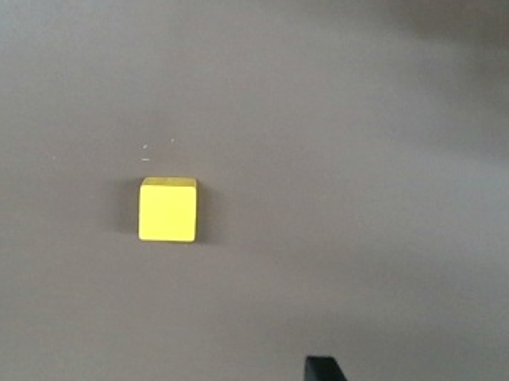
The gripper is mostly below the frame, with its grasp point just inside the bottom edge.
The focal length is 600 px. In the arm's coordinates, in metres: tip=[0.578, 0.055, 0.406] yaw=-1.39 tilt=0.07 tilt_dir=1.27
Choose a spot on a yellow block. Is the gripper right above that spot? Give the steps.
Yellow block: at (170, 210)
Going straight down, the gripper lands at: (182, 186)
Error right in the picture: about -0.011 m
Error up in the picture: about -0.020 m
Picture right, in the arm's axes = (cos(yaw), sin(yaw)) = (cos(-1.39), sin(-1.39)) = (0.180, -0.984)
Picture up, in the arm's axes = (-sin(yaw), cos(yaw)) = (0.984, 0.180)
Move = error right * picture right + error up * picture up = -0.011 * (0.180, -0.984) + (-0.020) * (0.984, 0.180) = (-0.022, 0.007) m
New position = tip + move = (0.578, 0.055) + (-0.022, 0.007) = (0.556, 0.062) m
Distance to move = sqrt((-0.022)^2 + 0.007^2) = 0.023 m
Lined up (within 0.02 m)? 0.023 >= 0.02, so no
